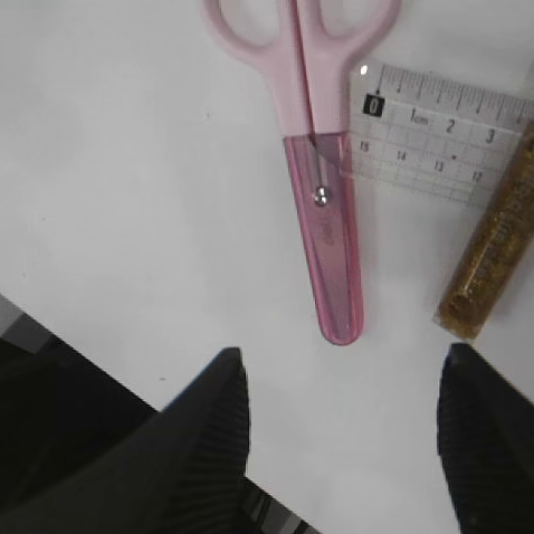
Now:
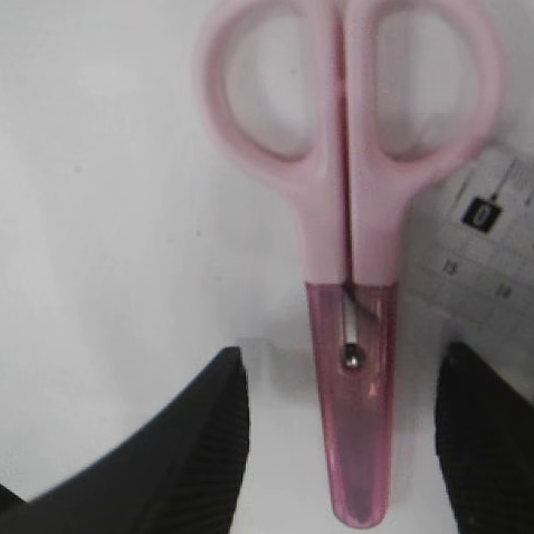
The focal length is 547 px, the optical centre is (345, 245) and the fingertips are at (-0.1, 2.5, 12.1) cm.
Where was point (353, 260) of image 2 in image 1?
[313, 115]
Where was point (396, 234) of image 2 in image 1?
[339, 89]
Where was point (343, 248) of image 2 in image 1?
[305, 105]
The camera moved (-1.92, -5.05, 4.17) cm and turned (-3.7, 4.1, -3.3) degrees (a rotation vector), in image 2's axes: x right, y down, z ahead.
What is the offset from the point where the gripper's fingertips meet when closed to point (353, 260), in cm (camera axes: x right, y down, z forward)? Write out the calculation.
In image 1: (313, 115)
Lens distortion: small
Corrected for the turn = (313, 115) rotated by (3.7, -4.1, 3.3) degrees = (281, 73)
Disparity in y = 73 − 260 = -187 px
Pixels from centre = 73 − 245 = -172 px
Depth = (focal length × move down − pixels from centre × move ahead) ÷ disparity = (547 × (-5.05) − (-172) × 4.17) ÷ (-187) = (-2762.35 − (-717.24)) ÷ (-187) = -2045.11 ÷ (-187) = 10.9 cm
Right of the camera = (x − centre x) × depth ÷ focal length = (353 − 345) × 10.9 ÷ 547 = 0.2 cm
Down from the camera = (y − centre y) × depth ÷ focal length = (260 − 245) × 10.9 ÷ 547 = 0.3 cm
From the fingertips = (right, down, depth) − fingertips = (0.2, 0.3, 10.9) − (-0.1, 2.5, 12.1) = (0.3, -2.2, -1.2) cm
Between the fingers? no
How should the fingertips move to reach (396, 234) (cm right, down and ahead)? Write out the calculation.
In image 1: (339, 89)
Lens distortion: small
Corrected for the turn = (339, 89) rotated by (3.7, -4.1, 3.3) degrees = (309, 48)
Disparity in y = 48 − 234 = -186 px
Pixels from centre = 48 − 245 = -197 px
Depth = (focal length × move down − pixels from centre × move ahead) ÷ disparity = (547 × (-5.05) − (-197) × 4.17) ÷ (-186) = (-2762.35 − (-821.49)) ÷ (-186) = -1940.86 ÷ (-186) = 10.4 cm
Right of the camera = (x − centre x) × depth ÷ focal length = (396 − 345) × 10.4 ÷ 547 = 1.0 cm
Down from the camera = (y − centre y) × depth ÷ focal length = (234 − 245) × 10.4 ÷ 547 = -0.2 cm
From the fingertips = (right, down, depth) − fingertips = (1.0, -0.2, 10.4) − (-0.1, 2.5, 12.1) = (1.1, -2.7, -1.7) cm
Between the fingers? no
